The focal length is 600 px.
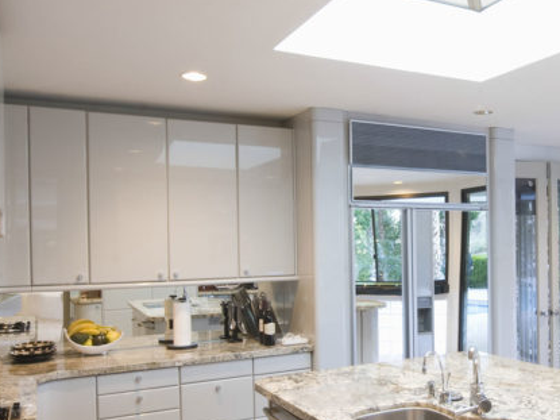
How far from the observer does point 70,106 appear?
416 centimetres

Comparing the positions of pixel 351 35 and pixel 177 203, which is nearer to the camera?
pixel 351 35

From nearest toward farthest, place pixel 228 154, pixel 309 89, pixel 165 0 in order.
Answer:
1. pixel 165 0
2. pixel 309 89
3. pixel 228 154

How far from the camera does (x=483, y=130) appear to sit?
15.1 ft

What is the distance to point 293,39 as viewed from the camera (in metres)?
3.04

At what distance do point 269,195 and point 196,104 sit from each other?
0.76 metres

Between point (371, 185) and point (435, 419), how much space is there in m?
2.28

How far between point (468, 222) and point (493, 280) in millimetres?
505

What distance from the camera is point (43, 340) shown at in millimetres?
4134

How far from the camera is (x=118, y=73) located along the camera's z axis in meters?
3.50

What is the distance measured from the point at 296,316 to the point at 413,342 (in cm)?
89

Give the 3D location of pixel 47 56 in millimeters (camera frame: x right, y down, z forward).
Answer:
(-1042, -713, 3229)

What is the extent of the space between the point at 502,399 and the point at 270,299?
2547 mm

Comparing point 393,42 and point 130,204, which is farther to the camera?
point 130,204

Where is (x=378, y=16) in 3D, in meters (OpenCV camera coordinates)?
(0.53, -0.98, 3.12)

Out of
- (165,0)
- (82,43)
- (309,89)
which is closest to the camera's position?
(165,0)

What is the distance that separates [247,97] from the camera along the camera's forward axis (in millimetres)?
3930

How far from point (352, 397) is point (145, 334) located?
242 centimetres

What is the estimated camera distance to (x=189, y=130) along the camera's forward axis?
4245 millimetres

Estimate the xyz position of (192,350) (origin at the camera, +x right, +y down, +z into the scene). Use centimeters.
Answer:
(-54, 95, 416)

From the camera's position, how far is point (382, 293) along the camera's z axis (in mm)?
4286

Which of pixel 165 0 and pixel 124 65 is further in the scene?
pixel 124 65

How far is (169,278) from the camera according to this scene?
4.17m
